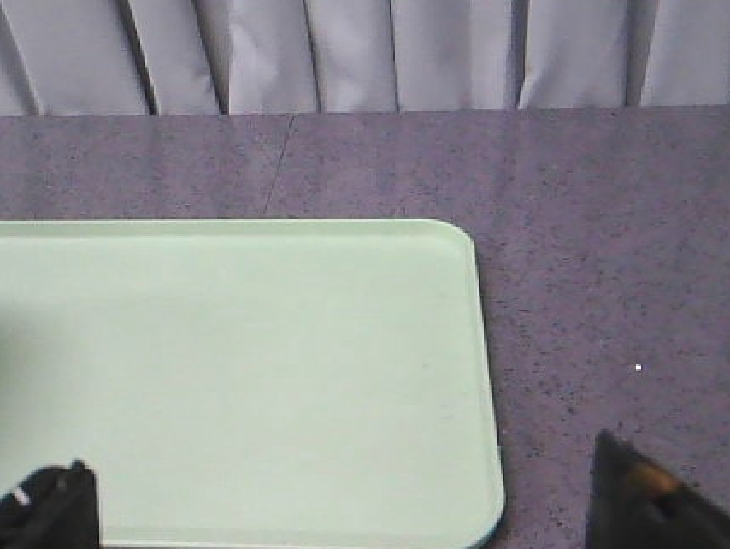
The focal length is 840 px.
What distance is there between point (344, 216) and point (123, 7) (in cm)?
28.5

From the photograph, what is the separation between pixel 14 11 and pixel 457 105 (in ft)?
1.244

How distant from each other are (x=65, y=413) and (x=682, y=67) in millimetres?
548

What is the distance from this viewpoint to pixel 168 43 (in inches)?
27.86

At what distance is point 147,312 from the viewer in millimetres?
493

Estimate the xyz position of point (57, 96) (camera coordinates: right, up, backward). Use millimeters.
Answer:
(-273, 158, -741)

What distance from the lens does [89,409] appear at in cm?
42.8

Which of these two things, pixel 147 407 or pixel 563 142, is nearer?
pixel 147 407

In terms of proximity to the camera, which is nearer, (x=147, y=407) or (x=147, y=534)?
(x=147, y=534)

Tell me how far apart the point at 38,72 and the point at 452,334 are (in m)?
0.468

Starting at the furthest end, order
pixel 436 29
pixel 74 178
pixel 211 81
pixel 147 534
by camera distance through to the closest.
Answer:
pixel 211 81
pixel 436 29
pixel 74 178
pixel 147 534

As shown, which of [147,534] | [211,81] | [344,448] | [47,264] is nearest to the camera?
[147,534]

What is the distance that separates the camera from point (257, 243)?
1.816ft

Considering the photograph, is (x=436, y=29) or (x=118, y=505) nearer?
(x=118, y=505)

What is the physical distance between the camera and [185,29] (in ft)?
2.311

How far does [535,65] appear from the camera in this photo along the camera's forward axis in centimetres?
70.1

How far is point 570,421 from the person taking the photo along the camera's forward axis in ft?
1.387

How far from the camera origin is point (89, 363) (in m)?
0.458

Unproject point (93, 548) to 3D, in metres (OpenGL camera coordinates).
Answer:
(-0.036, -0.037, -0.111)

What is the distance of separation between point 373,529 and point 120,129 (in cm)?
47.6

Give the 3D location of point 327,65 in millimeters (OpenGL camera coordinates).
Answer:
(-32, 177, -721)

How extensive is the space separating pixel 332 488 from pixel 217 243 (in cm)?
22.2

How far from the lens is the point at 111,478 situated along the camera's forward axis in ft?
1.284
